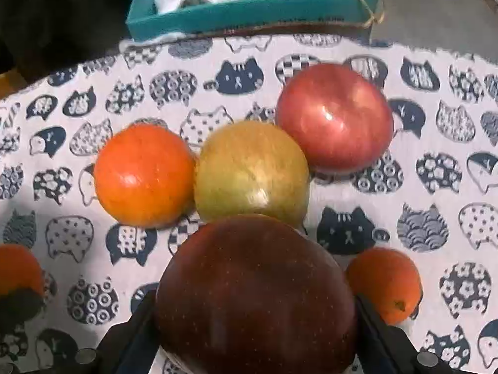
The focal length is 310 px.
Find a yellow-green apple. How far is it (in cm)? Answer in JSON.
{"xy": [252, 176], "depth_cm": 14.1}
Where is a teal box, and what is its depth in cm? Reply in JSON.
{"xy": [250, 15], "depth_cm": 33.3}
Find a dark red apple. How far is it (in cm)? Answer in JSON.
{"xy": [255, 310], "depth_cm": 7.7}
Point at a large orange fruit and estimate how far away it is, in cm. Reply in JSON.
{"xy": [144, 176], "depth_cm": 16.0}
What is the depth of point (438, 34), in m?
0.805
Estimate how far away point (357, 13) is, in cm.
33.3
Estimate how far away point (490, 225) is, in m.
0.179
